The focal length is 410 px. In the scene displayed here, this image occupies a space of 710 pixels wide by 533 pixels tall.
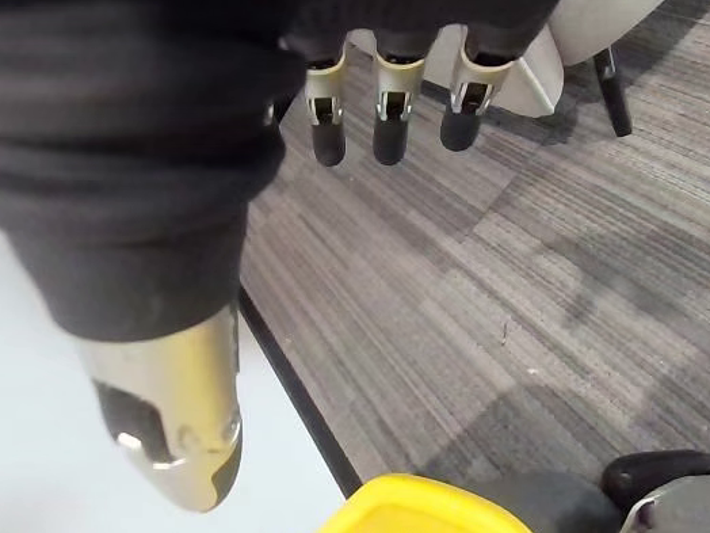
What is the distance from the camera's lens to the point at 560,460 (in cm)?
54.3

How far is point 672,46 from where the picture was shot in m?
0.583

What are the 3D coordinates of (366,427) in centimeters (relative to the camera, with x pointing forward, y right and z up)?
(71.3, 1.8, -27.4)

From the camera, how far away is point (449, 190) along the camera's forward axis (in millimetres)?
725

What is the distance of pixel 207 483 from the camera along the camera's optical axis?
0.082m

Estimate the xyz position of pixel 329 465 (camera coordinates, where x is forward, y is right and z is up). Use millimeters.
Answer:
(692, -44, -331)

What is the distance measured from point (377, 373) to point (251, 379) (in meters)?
0.228

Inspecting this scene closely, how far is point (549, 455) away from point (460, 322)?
0.679ft

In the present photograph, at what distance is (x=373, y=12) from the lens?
63 millimetres

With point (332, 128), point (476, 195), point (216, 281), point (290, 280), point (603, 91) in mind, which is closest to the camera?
point (216, 281)

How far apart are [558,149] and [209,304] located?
68.5 cm

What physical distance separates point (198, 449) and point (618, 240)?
619mm

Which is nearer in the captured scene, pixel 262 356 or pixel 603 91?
pixel 603 91

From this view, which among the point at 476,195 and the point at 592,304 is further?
the point at 476,195

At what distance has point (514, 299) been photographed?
24.47 inches

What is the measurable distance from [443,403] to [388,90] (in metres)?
0.575

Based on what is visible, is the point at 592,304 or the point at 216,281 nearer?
the point at 216,281

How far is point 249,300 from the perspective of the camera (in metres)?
0.973

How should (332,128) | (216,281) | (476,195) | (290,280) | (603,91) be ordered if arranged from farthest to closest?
(290,280), (476,195), (603,91), (332,128), (216,281)

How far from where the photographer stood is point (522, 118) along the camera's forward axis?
0.679 meters

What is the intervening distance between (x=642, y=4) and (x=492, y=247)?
0.341 m

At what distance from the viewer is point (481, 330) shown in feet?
2.093

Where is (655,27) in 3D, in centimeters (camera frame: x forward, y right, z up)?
(60.0, 41.9, 33.5)
